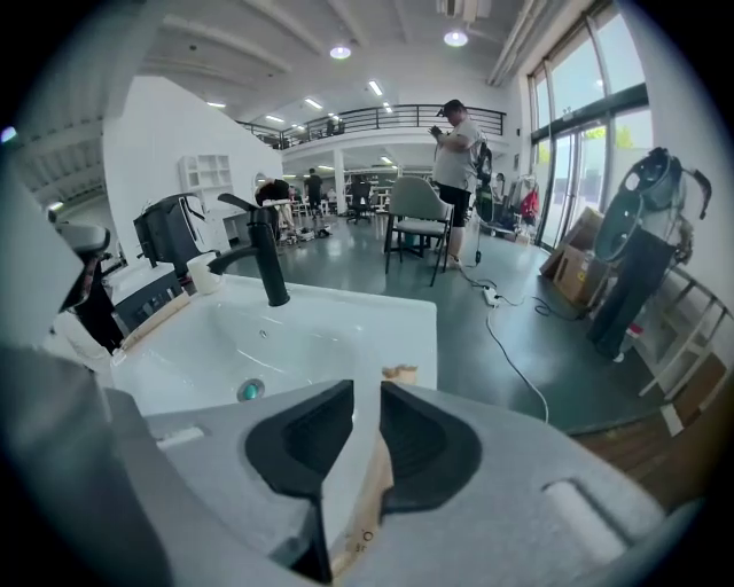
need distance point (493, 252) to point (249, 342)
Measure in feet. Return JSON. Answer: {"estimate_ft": 9.6}
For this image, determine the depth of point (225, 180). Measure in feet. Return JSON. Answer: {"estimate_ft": 8.1}
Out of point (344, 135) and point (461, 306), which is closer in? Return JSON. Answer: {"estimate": "point (461, 306)"}
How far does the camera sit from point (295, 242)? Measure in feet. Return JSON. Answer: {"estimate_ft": 8.9}
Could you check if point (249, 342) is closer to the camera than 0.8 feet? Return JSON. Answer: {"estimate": false}
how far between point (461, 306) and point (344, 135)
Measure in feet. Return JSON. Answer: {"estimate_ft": 21.0}
